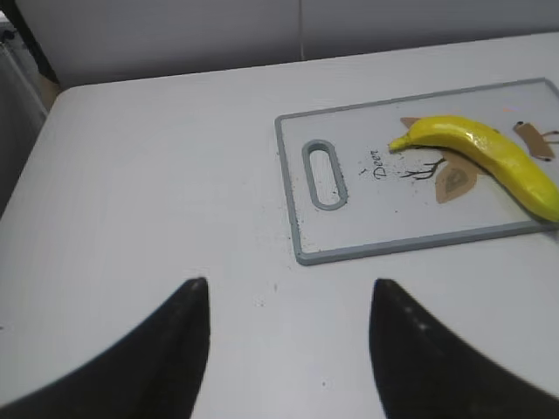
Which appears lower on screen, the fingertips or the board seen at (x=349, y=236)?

the fingertips

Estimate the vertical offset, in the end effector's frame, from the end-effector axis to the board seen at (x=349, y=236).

12.0 cm down

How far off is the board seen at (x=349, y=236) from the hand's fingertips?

32.6 cm

